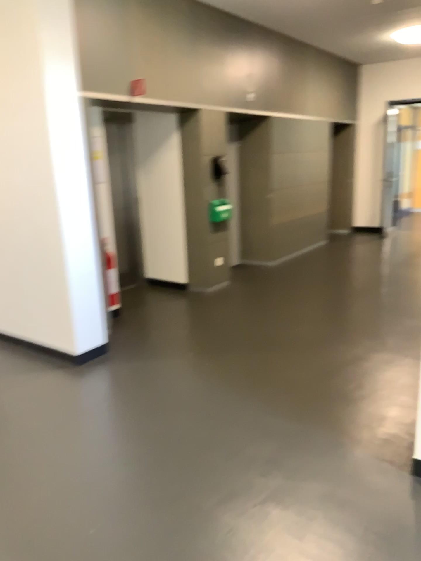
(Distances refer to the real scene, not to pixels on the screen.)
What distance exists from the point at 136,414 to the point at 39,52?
99.3 inches

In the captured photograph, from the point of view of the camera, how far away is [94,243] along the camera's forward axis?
4.02 meters

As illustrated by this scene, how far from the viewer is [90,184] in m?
4.00

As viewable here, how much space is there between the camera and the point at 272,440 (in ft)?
8.69

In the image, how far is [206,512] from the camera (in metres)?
2.12

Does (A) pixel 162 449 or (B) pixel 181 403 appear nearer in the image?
(A) pixel 162 449

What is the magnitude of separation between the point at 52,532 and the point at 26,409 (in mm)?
1199

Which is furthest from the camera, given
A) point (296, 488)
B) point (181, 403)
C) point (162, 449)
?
point (181, 403)

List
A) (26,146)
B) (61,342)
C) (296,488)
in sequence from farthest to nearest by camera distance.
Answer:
(61,342), (26,146), (296,488)

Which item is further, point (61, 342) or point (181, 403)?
point (61, 342)

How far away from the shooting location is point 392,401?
3.02 meters

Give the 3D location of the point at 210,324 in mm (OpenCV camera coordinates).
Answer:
(9, 486, 4594)

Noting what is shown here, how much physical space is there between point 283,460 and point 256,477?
20cm

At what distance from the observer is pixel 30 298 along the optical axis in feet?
13.0

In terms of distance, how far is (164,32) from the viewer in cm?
458

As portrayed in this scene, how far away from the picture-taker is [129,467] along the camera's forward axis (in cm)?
247

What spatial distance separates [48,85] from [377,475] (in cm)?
317

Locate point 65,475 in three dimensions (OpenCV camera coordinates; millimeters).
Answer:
(-734, 1028, 2418)

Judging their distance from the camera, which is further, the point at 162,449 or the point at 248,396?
the point at 248,396

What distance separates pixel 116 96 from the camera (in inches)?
161

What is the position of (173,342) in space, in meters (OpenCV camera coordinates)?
(-0.32, 0.60, 4.19)

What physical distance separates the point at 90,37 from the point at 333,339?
3248mm

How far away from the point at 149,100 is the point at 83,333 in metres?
2.24
